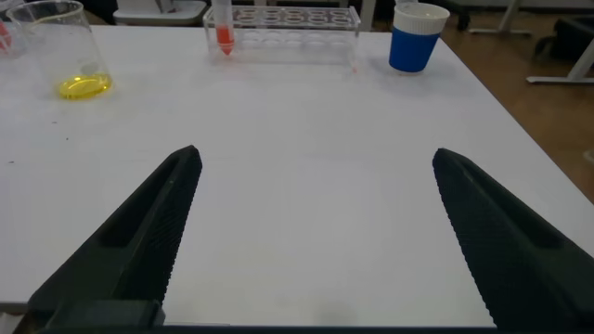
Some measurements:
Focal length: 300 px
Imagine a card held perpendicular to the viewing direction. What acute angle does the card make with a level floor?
46°.
